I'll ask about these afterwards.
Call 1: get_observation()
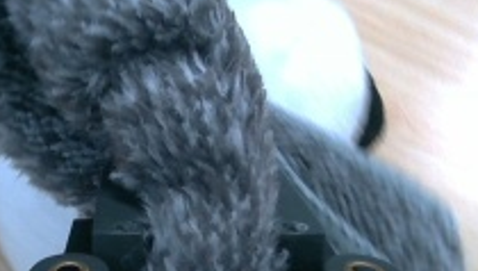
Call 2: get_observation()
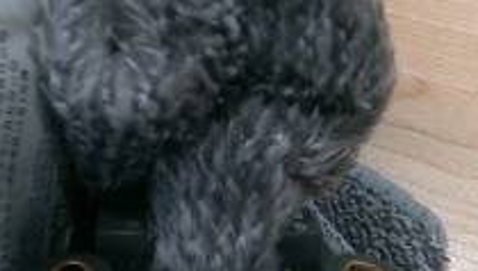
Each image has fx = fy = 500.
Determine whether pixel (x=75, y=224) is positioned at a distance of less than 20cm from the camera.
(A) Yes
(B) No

(A)

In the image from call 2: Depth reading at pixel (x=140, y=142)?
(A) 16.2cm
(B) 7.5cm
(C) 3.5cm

(B)

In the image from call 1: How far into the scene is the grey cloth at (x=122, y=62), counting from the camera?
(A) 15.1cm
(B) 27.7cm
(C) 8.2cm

(C)

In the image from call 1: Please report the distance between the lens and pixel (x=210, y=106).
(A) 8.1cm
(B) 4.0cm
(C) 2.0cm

(A)

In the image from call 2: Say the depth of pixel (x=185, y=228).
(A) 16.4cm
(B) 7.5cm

(B)

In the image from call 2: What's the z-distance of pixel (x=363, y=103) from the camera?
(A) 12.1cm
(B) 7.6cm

(B)

